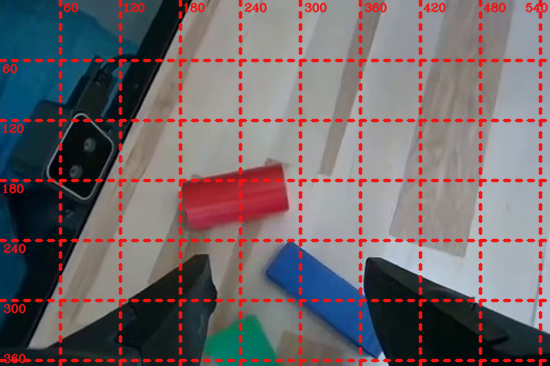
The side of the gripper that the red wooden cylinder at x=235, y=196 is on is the left.
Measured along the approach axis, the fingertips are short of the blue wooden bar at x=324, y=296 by 8 centimetres.
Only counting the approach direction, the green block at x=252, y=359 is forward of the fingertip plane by 6 centimetres.
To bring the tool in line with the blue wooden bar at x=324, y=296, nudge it right.
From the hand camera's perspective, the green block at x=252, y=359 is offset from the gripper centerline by 9 centimetres down.
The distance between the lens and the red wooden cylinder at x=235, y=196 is 21 centimetres.
